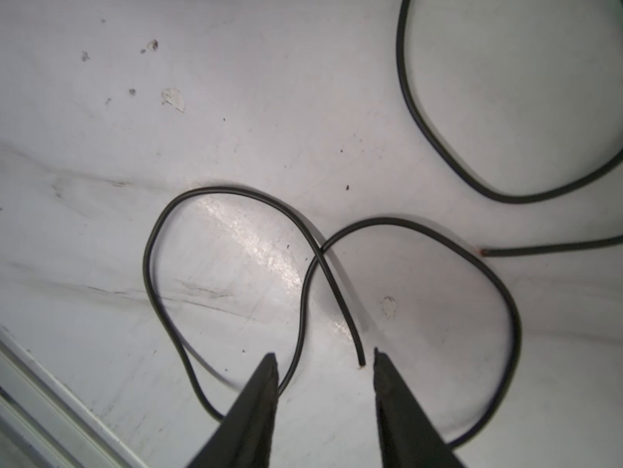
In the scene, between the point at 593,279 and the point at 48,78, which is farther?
the point at 48,78

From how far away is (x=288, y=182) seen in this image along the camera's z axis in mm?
122

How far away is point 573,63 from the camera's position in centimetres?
9.1

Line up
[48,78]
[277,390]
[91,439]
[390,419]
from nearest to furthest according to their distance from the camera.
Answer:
[390,419], [277,390], [48,78], [91,439]

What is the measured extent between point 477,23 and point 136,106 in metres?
0.156

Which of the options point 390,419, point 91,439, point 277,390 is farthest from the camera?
point 91,439

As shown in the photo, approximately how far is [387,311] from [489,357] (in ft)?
0.164

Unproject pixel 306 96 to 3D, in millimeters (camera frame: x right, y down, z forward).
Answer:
(-2, -57, 114)

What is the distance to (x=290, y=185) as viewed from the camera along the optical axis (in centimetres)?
12.3

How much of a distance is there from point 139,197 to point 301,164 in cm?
8.8

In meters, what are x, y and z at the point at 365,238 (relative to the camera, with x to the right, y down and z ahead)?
(0.025, 0.001, 0.120)

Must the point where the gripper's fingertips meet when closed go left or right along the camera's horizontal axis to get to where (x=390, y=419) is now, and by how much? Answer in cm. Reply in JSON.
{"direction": "right", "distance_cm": 1.7}

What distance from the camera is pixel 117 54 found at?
129 mm

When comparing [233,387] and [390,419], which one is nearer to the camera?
[390,419]

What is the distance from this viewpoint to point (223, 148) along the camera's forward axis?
0.414 feet

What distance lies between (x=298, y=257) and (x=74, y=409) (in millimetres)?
180

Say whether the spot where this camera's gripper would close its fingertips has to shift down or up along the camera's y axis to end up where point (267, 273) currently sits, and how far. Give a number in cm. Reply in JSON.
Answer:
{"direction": "up", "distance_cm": 2.9}

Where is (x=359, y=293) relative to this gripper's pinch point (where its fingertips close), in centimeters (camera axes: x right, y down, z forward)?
(1.7, -2.1, 2.8)

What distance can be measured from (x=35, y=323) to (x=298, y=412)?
0.557 ft

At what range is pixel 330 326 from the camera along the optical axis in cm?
13.2

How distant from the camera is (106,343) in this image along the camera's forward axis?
163 millimetres

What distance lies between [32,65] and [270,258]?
154 millimetres

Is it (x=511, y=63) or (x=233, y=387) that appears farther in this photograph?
(x=233, y=387)

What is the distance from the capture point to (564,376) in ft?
0.371

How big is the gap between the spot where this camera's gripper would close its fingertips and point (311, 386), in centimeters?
5.1

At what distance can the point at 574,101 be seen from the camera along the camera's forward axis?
0.307 ft

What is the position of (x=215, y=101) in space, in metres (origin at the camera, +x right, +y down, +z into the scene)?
(-0.045, -0.058, 0.123)
